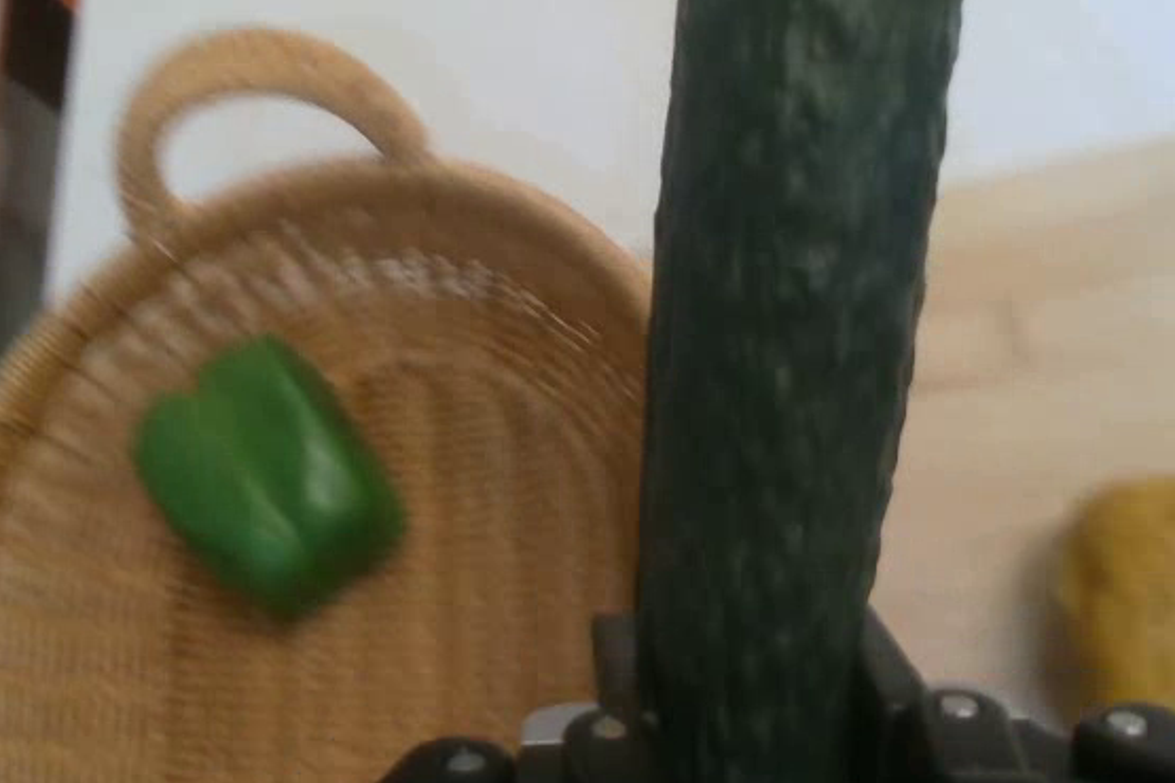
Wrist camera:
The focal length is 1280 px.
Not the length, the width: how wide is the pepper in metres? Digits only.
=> 0.065
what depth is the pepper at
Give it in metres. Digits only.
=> 0.394
